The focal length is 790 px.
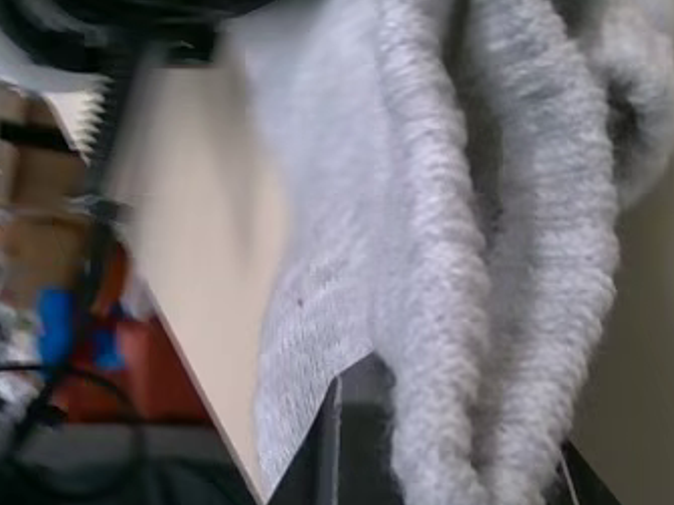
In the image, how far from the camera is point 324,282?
0.116m

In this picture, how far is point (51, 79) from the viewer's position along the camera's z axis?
0.639ft

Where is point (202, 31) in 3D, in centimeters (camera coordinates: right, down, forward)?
(-3.0, -4.9, 17.9)

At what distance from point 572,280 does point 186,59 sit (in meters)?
0.144

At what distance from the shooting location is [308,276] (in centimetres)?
12.3

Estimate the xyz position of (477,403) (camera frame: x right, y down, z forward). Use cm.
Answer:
(1.2, 1.3, 6.5)

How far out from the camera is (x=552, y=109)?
2.89 inches

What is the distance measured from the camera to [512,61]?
0.075 m

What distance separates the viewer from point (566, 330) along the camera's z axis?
6.7 centimetres

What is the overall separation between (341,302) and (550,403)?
0.048 meters

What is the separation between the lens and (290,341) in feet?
0.409

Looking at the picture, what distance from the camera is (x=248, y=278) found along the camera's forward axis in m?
0.222

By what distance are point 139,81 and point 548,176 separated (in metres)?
0.138

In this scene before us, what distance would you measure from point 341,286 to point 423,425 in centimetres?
4.9

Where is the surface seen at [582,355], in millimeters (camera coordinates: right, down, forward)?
(21, 9, 67)

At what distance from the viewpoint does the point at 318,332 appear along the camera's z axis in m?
0.116
